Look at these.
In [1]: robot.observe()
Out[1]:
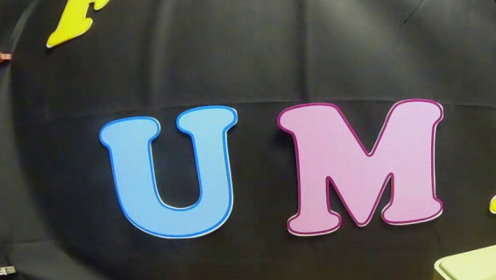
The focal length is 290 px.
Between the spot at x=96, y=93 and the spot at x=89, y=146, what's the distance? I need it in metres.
0.148

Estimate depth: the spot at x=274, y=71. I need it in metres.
0.568

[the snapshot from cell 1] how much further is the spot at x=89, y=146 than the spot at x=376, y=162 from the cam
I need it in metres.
0.117

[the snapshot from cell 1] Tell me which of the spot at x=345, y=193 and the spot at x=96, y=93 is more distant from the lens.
spot at x=96, y=93

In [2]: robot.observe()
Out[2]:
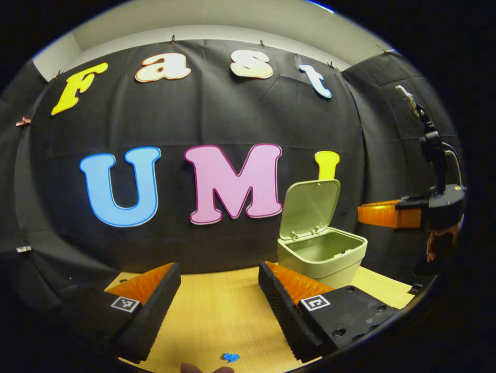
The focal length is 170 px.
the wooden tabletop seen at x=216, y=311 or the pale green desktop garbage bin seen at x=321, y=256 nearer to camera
wooden tabletop

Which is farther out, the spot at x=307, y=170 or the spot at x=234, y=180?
spot at x=307, y=170

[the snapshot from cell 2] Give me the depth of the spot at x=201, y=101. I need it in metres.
0.526

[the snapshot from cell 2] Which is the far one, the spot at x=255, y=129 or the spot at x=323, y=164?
spot at x=323, y=164

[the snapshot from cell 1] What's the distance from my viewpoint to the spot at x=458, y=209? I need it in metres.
0.487

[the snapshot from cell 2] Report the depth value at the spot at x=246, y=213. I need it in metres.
0.604

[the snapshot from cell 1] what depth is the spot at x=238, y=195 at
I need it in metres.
0.569

